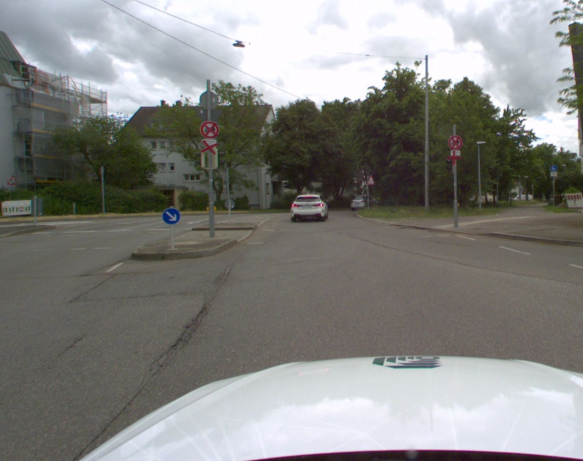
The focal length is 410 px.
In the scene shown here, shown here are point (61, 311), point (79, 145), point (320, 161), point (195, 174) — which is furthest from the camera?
point (195, 174)

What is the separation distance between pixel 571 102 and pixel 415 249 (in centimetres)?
970

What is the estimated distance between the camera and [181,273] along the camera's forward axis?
915 cm

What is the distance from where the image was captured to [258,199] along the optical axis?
55.6 meters

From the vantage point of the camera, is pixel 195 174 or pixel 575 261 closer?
pixel 575 261

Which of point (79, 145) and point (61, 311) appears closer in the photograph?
point (61, 311)

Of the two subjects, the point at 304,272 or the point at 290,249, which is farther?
the point at 290,249

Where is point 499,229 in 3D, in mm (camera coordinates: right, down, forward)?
(7462, 24, 13533)

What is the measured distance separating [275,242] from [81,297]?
6.78 metres

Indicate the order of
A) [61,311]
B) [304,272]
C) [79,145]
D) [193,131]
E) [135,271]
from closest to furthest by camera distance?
[61,311], [304,272], [135,271], [79,145], [193,131]

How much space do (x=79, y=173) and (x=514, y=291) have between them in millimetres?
40815

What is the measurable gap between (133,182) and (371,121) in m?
21.8

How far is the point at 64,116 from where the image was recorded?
41.1 metres

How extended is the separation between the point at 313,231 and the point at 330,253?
635 cm

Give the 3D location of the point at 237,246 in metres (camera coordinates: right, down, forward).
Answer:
(-1.38, 0.44, 12.75)

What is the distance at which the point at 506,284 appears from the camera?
19.4 feet

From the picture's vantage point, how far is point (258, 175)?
55.4 m

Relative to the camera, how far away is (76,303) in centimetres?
701

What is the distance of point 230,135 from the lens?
46.2 metres

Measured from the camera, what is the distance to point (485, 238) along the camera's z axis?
12.2 metres

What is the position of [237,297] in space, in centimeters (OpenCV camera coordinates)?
(-69, 96, 656)

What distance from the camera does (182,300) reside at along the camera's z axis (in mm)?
6722

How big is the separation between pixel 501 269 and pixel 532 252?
2628 millimetres
